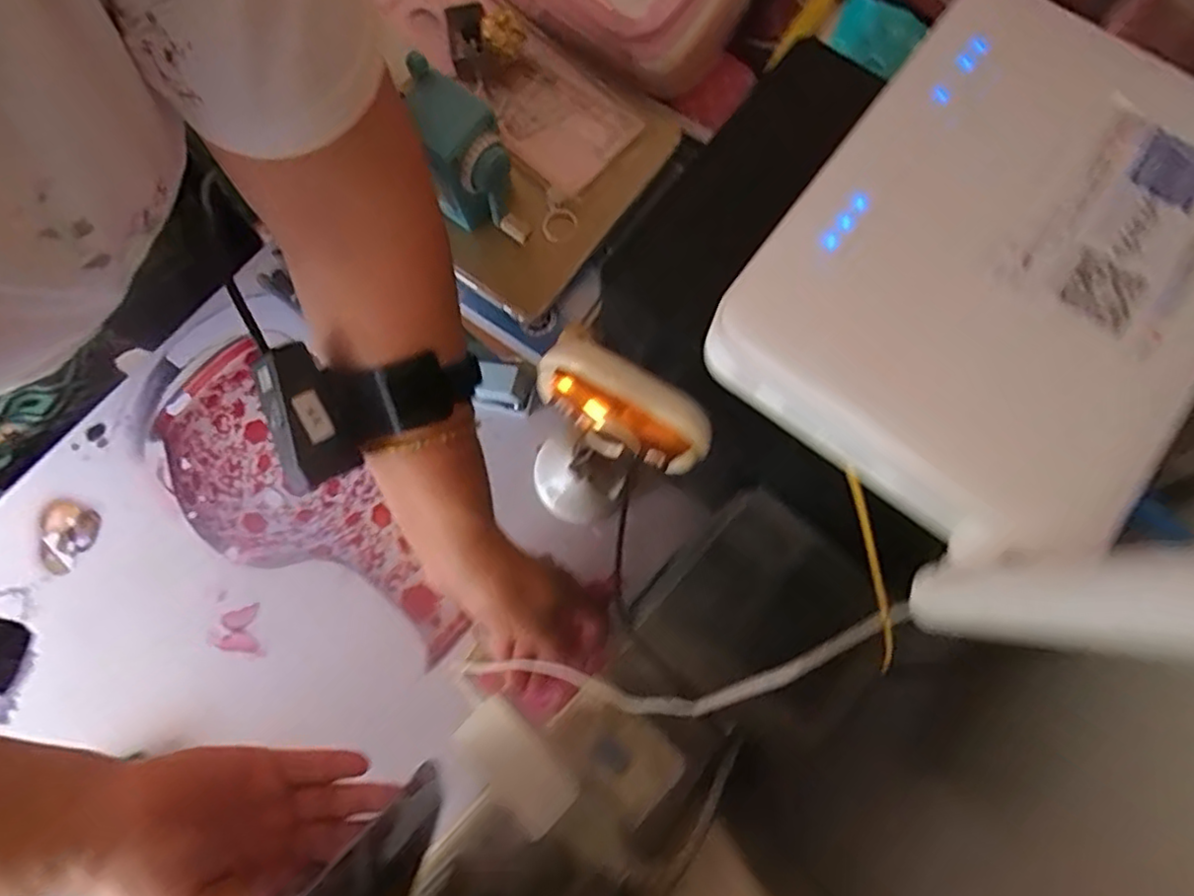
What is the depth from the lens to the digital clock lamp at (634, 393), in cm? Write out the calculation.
Edges: (539, 361), (703, 459)
Actual size parallel to the image plane ≈ 7.6 cm
Apparent size = √((703 - 539)² + (459 - 361)²) = 191 px
Focal length ≈ 650 px
Distance = focal length × actual size / apparent size = 650 × 7.6 / 191 = 25.9 cm
